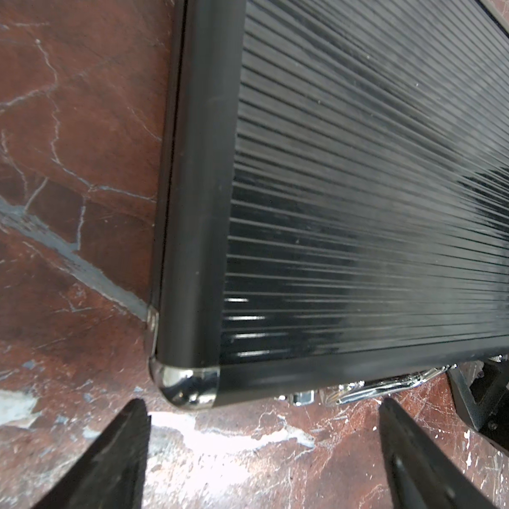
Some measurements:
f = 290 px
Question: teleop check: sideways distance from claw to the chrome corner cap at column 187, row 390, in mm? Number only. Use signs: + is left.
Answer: 25

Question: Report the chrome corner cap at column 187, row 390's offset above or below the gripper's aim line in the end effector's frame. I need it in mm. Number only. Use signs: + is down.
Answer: -23

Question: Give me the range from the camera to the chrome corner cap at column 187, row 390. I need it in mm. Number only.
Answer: 76

